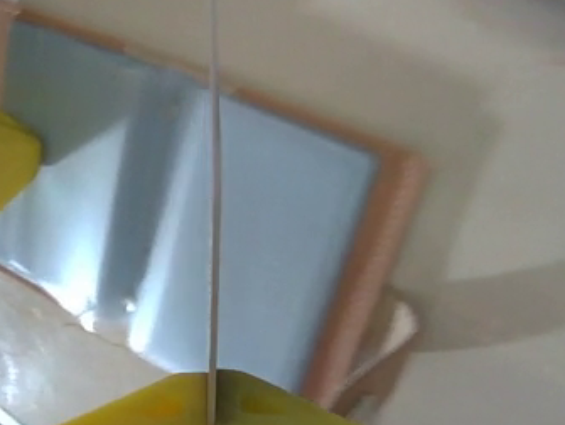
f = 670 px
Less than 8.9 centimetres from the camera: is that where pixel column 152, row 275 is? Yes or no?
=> no
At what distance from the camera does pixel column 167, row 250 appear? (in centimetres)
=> 21.4 centimetres
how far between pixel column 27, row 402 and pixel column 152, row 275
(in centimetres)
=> 10.9 centimetres
